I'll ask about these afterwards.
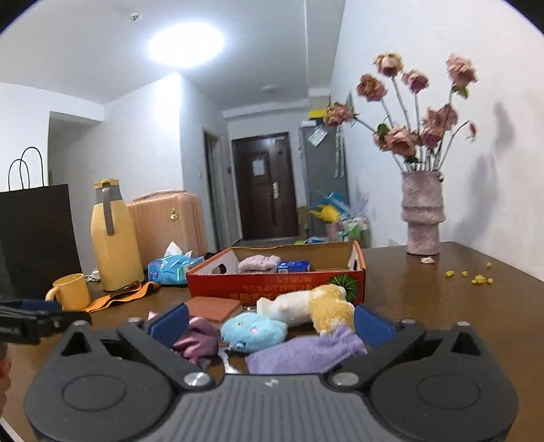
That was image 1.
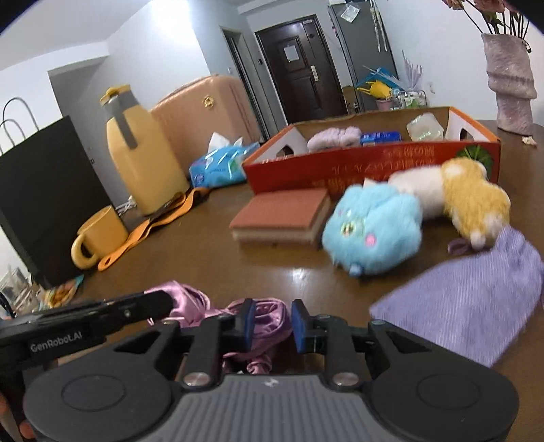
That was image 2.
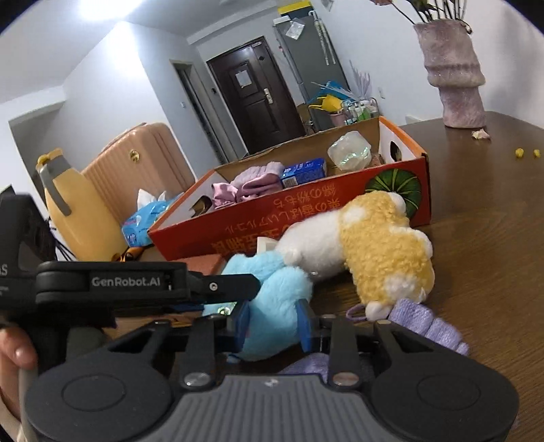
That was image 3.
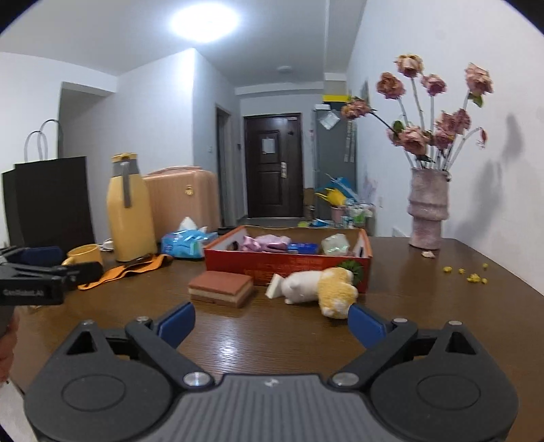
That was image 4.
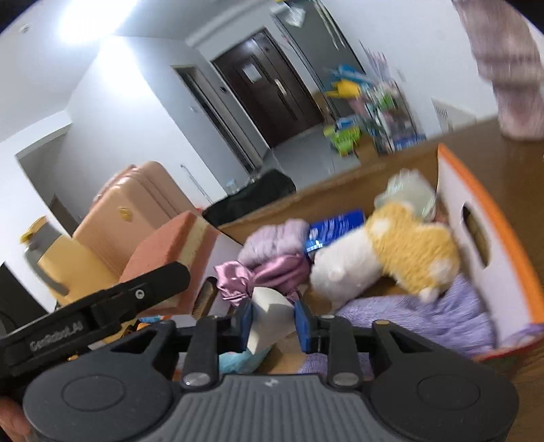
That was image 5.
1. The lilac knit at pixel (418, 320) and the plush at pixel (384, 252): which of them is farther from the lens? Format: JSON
{"answer": "plush"}
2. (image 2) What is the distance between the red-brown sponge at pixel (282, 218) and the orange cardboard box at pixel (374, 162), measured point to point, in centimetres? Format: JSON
{"answer_cm": 11.8}
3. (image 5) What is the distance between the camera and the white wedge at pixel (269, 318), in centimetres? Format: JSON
{"answer_cm": 12.9}
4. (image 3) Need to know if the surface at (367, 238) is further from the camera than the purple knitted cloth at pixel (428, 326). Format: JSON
{"answer": true}
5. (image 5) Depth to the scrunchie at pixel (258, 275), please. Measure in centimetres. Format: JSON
{"answer_cm": 25.6}
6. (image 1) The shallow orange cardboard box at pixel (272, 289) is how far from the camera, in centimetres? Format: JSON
{"answer_cm": 41.8}
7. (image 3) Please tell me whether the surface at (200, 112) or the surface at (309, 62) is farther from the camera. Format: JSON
{"answer": "surface at (200, 112)"}
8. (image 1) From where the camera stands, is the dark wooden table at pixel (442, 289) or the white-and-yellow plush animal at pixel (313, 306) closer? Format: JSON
{"answer": "white-and-yellow plush animal"}
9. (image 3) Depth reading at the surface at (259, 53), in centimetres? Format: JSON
{"answer_cm": 351.1}
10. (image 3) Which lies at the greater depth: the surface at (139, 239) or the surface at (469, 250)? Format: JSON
{"answer": "surface at (139, 239)"}
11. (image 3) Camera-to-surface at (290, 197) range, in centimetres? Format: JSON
{"answer_cm": 22.3}
